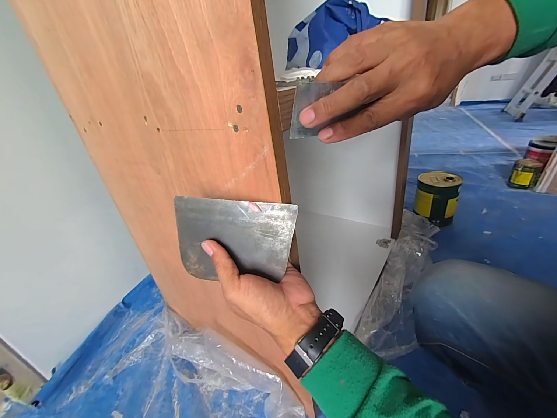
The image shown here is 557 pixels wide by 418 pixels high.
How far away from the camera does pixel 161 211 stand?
484mm

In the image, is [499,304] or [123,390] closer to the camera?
[499,304]

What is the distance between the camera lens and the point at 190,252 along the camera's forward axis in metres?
0.294

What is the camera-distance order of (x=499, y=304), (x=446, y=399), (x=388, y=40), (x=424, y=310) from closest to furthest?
(x=388, y=40) → (x=499, y=304) → (x=424, y=310) → (x=446, y=399)

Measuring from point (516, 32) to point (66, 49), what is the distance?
0.597 meters

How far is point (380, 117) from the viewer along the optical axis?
22.2cm

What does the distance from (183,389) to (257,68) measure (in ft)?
2.399

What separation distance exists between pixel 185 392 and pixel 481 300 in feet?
2.172

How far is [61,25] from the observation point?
0.371m

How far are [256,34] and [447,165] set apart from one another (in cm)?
181.2

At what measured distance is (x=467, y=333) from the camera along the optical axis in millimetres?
329

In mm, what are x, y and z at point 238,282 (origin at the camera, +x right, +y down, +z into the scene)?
(-41, 76, 250)

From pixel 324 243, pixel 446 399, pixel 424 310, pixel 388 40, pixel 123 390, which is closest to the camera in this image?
pixel 388 40

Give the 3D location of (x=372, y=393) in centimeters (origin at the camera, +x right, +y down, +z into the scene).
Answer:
(7.9, 15.5, 20.3)

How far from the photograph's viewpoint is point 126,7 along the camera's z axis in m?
0.270

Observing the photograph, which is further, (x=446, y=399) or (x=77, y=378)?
(x=77, y=378)

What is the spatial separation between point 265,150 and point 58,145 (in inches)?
28.34

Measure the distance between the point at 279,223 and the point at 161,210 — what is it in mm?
312

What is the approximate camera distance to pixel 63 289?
66.0 cm

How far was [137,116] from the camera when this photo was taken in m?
0.368

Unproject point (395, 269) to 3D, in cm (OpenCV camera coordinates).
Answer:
(40.9, 21.1, 84.3)

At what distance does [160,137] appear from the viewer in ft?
1.169

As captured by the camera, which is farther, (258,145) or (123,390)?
(123,390)
